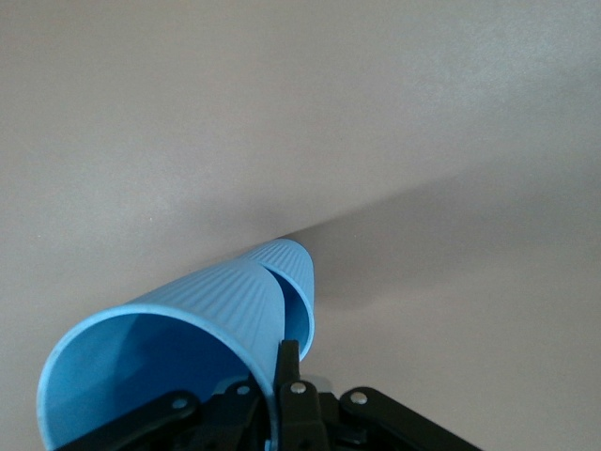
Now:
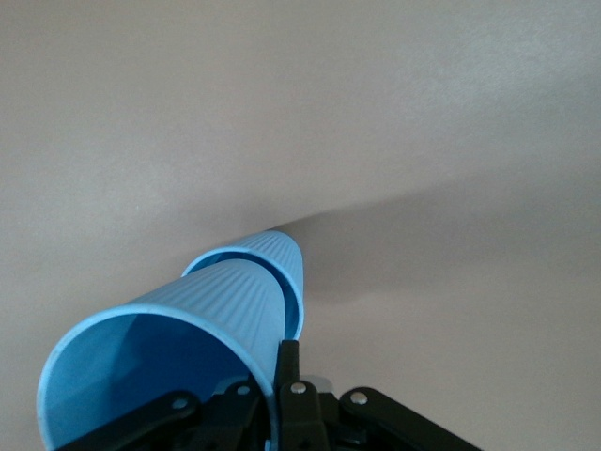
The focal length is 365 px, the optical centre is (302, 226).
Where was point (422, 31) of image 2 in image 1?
[426, 37]
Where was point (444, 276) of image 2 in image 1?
[456, 281]
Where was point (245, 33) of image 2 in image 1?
[251, 45]
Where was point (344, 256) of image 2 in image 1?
[354, 262]
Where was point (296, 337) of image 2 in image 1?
[307, 344]
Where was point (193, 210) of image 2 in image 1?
[205, 221]
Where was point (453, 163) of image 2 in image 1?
[461, 167]
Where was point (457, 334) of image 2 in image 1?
[471, 338]
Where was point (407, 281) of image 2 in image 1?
[418, 286]
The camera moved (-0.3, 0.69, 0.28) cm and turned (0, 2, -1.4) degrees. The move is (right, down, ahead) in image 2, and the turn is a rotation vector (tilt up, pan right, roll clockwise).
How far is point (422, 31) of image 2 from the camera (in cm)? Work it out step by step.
Match in image 1: (426, 37)
Lens distortion: small
Without the rotation = (426, 37) rotated by (0, -2, 1.4) degrees = (416, 42)
Disparity in y = 42 − 31 = 11 px
Pixels from centre = 42 − 226 = -184 px
Depth = (focal length × move down − pixels from centre × move ahead) ÷ disparity = (365 × 0.69 − (-184) × 0.28) ÷ 11 = (251.85 − (-51.52)) ÷ 11 = 303.37 ÷ 11 = 27.6 cm
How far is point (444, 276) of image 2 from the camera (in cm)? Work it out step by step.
Match in image 1: (456, 281)
Lens distortion: small
Without the rotation = (456, 281) rotated by (0, -2, 1.4) degrees = (440, 284)
Disparity in y = 284 − 276 = 8 px, too small to triangulate
Depth ≈ 31.1 cm
